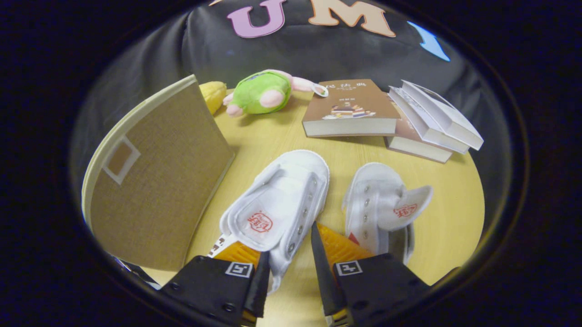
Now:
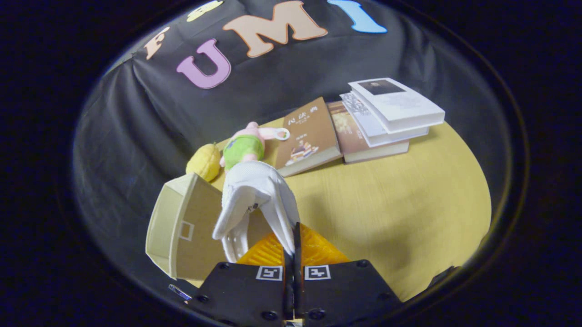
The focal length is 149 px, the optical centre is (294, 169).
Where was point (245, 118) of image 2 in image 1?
hidden
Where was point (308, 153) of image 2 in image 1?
[360, 115]
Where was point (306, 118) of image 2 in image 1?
[351, 88]
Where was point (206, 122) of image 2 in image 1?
[223, 68]
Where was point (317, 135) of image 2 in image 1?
[370, 103]
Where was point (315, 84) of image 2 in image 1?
[360, 70]
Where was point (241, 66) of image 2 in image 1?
[294, 27]
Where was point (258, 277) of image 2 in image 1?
on the gripper
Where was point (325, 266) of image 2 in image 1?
on the gripper
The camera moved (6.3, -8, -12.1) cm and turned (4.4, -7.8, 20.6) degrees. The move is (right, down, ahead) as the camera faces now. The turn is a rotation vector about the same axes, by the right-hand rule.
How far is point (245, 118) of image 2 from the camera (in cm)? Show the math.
In image 1: hidden, so can't triangulate
Depth by eye ≈ 76.0 cm
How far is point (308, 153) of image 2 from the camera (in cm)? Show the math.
In image 1: (360, 115)
Lens distortion: too large to triangulate
Depth by eye ≈ 32.4 cm
